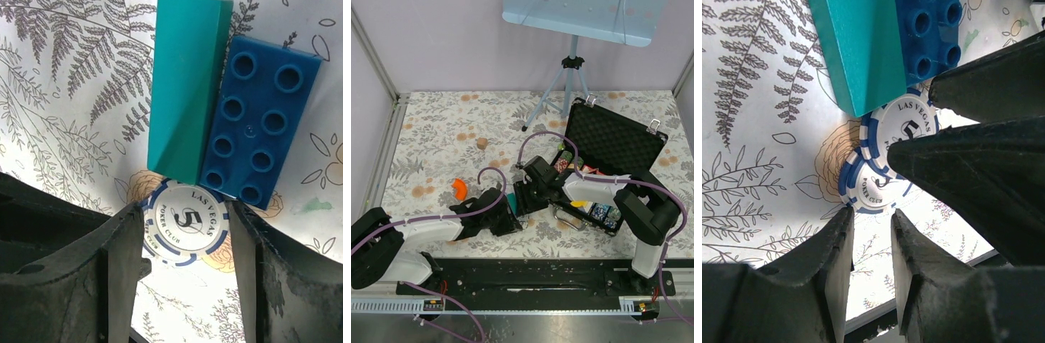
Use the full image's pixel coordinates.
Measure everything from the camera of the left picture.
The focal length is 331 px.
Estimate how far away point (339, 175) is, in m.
0.128
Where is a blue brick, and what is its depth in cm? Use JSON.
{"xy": [258, 120], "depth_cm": 12.6}
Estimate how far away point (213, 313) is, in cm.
19.4
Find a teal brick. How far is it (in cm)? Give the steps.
Location: (186, 86)
Endpoints: (152, 83), (217, 92)
Size in the image = √((217 - 152)² + (92 - 83)²) = 66 px
Physical size ≈ 2.6 cm
Distance from the camera = focal length × physical size / size in the image = 331 × 2.6 / 66 = 13.0 cm
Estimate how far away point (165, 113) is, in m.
0.137
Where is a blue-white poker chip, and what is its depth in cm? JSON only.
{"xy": [186, 222], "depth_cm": 15.8}
